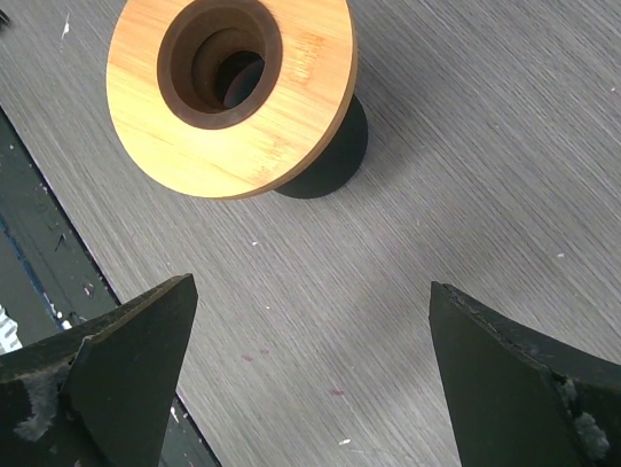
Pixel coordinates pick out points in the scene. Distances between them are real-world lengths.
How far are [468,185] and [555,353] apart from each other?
0.23 meters

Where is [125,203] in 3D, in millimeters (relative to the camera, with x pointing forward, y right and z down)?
(382, -157, -25)

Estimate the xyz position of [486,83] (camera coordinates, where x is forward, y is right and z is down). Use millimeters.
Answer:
(298, 118, -101)

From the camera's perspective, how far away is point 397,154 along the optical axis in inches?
12.37

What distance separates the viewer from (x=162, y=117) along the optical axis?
0.20 m

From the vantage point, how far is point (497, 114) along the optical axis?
11.61 inches

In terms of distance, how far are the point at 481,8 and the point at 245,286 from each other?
25.8 centimetres

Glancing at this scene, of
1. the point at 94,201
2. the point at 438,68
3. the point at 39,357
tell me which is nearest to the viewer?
the point at 39,357

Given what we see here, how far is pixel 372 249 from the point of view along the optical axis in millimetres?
317

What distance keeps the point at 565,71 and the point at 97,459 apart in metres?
0.32

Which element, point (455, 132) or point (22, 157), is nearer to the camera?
point (455, 132)

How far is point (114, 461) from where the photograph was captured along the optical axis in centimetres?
9.3

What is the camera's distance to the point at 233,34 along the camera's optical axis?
20.9cm

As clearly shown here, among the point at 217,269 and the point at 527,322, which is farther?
the point at 217,269

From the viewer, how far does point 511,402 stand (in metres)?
0.09

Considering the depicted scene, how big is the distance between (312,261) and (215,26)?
0.575ft

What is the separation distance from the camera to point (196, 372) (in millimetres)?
356

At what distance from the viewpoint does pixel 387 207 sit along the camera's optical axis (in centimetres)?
31.5

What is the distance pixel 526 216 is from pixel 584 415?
24.9 cm

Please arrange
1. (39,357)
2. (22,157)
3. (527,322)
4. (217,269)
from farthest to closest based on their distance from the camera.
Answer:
(22,157) → (217,269) → (527,322) → (39,357)

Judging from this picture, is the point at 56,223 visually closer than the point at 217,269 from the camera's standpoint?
No

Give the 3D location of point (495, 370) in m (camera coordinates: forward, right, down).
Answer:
(0.095, 0.040, 0.029)

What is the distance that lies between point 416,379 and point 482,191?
13.5 cm
